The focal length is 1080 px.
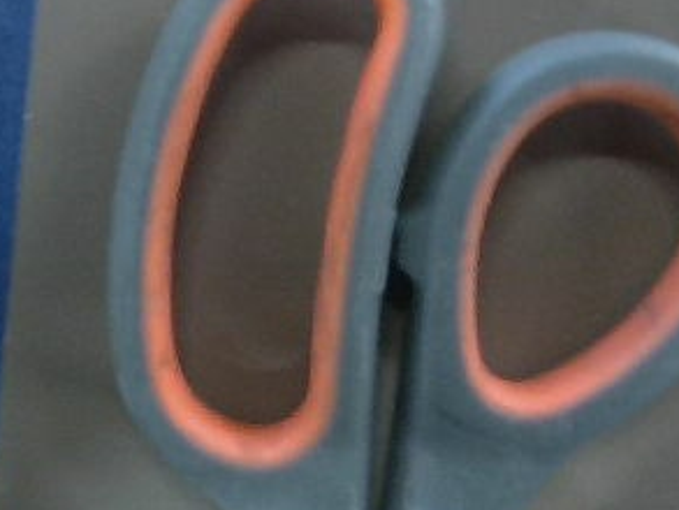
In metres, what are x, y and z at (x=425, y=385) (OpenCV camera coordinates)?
(0.010, 0.016, 0.137)

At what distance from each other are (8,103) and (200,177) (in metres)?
0.027

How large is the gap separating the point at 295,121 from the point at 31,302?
4.3 cm

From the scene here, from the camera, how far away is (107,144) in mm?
139

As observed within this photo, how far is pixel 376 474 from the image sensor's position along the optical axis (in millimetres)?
144

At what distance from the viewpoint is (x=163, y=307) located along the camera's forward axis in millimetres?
138

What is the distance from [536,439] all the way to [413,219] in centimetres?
3.1

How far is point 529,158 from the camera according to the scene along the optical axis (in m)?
0.142

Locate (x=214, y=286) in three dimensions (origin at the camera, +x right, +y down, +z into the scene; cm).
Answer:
(-1.7, 0.4, 14.2)

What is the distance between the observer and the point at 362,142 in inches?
5.30

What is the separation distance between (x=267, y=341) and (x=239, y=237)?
1.4cm

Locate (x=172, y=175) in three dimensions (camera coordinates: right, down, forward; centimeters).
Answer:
(-2.1, -1.0, 13.7)

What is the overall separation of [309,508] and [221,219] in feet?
0.127

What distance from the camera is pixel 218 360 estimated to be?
0.471ft

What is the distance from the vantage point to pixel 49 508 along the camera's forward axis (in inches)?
5.70

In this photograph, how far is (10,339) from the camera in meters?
0.141

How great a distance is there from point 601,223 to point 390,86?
3.4 centimetres

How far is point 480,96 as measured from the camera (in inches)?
5.45
